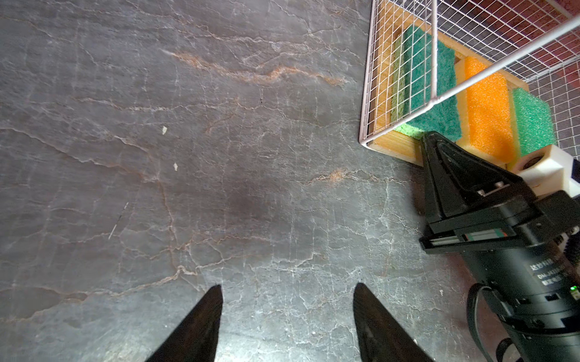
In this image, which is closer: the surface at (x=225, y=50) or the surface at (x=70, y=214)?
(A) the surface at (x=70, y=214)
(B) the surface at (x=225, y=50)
(A) the surface at (x=70, y=214)
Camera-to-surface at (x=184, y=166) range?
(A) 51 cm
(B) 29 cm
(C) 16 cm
(C) 16 cm
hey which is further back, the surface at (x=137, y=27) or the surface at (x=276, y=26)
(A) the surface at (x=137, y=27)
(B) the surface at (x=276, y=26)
(B) the surface at (x=276, y=26)
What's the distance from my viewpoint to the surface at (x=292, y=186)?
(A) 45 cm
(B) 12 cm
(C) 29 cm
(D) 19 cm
(D) 19 cm
